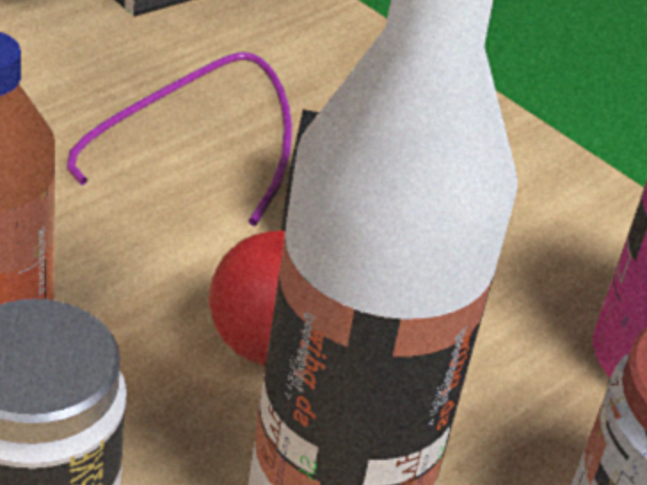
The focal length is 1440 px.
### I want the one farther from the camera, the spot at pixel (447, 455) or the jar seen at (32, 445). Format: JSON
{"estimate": "spot at pixel (447, 455)"}

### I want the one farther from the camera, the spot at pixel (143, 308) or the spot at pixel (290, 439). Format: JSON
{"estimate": "spot at pixel (143, 308)"}

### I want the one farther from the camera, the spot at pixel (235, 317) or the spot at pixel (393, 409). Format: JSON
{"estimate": "spot at pixel (235, 317)"}

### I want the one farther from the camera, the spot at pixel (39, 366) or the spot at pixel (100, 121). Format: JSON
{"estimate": "spot at pixel (100, 121)"}

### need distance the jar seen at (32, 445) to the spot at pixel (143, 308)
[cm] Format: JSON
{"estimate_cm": 19.0}

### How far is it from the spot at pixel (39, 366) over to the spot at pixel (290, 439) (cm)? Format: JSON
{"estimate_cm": 9.9}

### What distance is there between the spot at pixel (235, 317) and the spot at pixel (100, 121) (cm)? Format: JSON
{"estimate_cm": 20.6}

